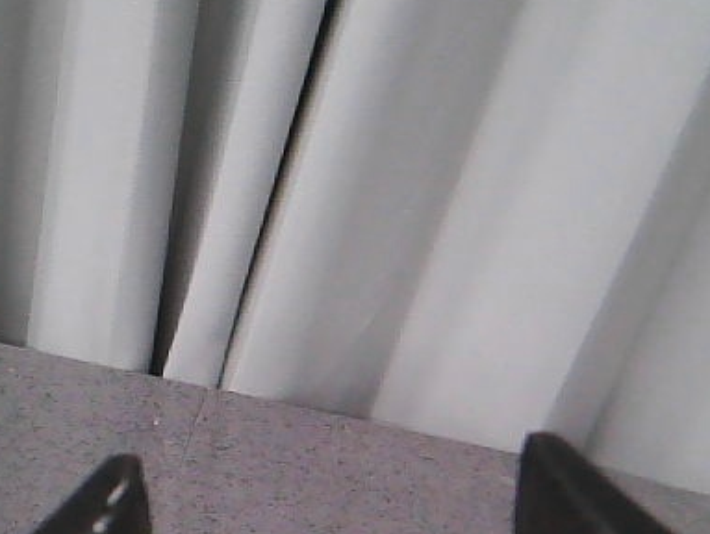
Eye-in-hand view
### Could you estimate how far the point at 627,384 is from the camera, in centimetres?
The depth is 69.5 centimetres.

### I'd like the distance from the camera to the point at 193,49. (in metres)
Approximately 0.566 metres.

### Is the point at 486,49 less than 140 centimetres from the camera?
yes

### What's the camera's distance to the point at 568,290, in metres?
0.620 metres or so.

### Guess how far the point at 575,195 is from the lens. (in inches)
It's 23.4 inches away.

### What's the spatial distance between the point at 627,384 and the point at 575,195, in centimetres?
They're about 17.8 centimetres apart.

